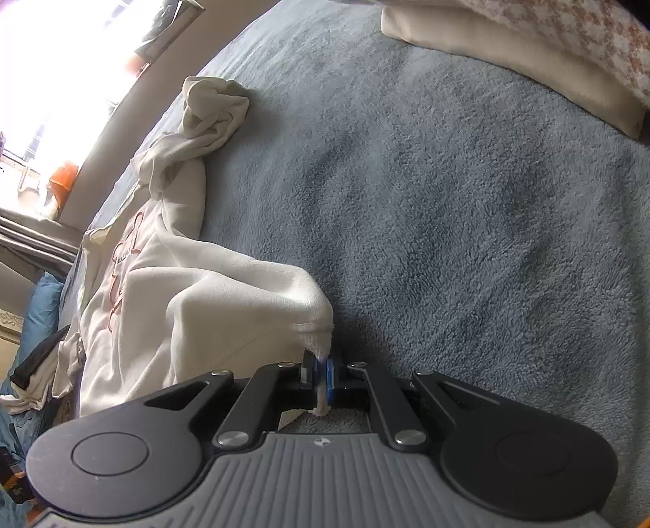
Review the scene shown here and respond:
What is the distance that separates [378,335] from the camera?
133mm

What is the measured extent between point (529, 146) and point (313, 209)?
0.132m

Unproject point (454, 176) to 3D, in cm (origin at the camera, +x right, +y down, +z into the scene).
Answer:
(6.7, -5.1, 13.8)

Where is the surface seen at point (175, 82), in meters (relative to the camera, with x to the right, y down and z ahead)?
(-0.660, -0.873, 1.029)

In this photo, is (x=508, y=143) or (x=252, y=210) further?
(x=252, y=210)

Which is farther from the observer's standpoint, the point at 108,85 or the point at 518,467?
the point at 108,85

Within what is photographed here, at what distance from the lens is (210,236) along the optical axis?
9.77 inches

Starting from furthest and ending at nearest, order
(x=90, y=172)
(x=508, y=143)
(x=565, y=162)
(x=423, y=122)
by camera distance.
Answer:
(x=90, y=172) > (x=423, y=122) > (x=508, y=143) > (x=565, y=162)

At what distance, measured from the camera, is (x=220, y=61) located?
0.492m

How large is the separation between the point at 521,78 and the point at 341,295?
0.583 feet

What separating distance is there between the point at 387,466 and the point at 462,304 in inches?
3.37

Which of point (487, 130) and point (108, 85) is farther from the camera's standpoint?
point (108, 85)

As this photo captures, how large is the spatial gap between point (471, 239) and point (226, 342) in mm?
121

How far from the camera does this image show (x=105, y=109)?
138.4 centimetres

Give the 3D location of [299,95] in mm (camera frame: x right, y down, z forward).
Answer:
(-22, -173, 249)

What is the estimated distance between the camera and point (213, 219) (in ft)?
0.831

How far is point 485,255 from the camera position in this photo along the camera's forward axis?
0.380 feet

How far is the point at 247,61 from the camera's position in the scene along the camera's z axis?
38.0cm

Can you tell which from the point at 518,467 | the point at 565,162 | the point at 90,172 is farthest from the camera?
the point at 90,172

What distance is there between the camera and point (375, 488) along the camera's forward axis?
42 millimetres

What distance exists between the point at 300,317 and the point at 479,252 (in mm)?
81

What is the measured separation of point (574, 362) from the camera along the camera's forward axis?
78mm

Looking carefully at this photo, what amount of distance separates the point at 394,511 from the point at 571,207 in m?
0.131
